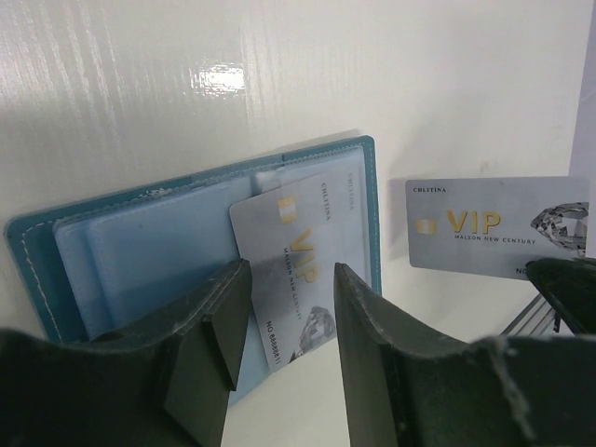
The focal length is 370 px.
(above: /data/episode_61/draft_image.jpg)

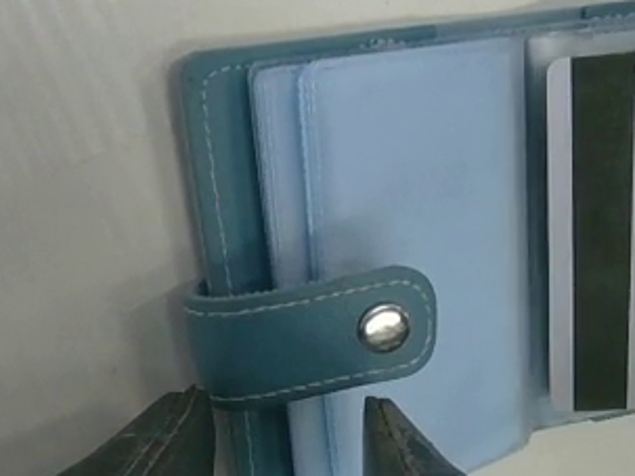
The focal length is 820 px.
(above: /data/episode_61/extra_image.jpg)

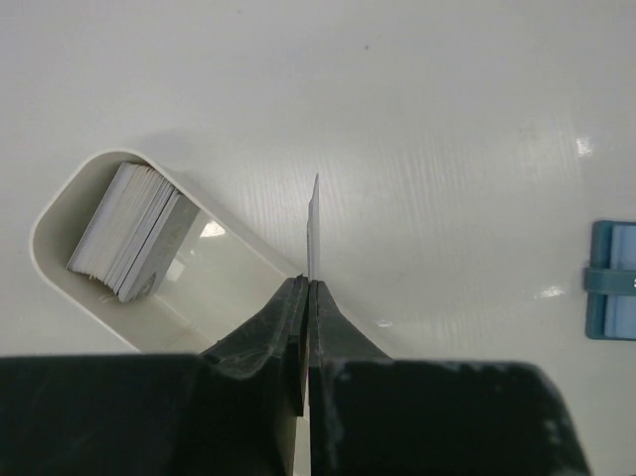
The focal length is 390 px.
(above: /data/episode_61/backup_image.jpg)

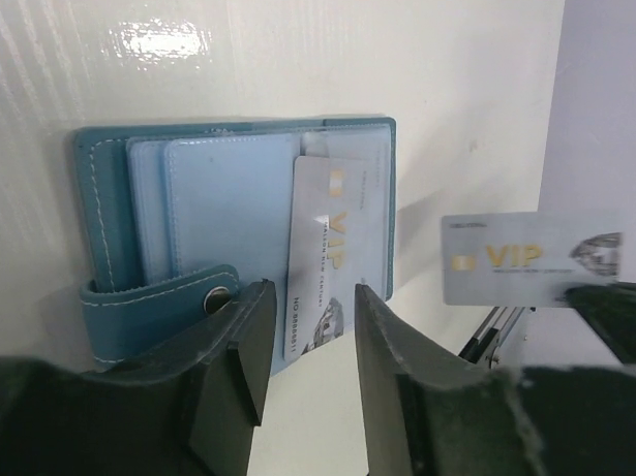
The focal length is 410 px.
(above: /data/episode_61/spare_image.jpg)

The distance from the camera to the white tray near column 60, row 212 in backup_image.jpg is 250 mm.
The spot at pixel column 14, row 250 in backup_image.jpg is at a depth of 330 mm.
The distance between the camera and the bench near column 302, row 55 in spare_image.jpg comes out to 163 mm.
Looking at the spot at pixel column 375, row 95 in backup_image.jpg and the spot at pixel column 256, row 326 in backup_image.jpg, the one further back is the spot at pixel column 375, row 95 in backup_image.jpg.
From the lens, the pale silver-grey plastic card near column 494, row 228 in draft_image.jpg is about 187 mm away.
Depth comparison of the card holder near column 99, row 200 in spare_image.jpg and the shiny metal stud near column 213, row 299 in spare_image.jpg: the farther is the shiny metal stud.
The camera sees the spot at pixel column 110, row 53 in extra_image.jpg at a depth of 143 mm.
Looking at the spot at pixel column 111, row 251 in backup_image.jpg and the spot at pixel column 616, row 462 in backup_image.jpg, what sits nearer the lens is the spot at pixel column 111, row 251 in backup_image.jpg.
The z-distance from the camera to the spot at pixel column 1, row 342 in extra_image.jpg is 139 mm.
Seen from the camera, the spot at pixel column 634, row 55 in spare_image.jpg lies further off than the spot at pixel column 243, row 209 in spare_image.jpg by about 344 mm.
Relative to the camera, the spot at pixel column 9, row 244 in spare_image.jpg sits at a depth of 99 mm.
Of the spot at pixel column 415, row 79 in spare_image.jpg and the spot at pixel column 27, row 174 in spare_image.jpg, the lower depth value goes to the spot at pixel column 27, row 174 in spare_image.jpg.
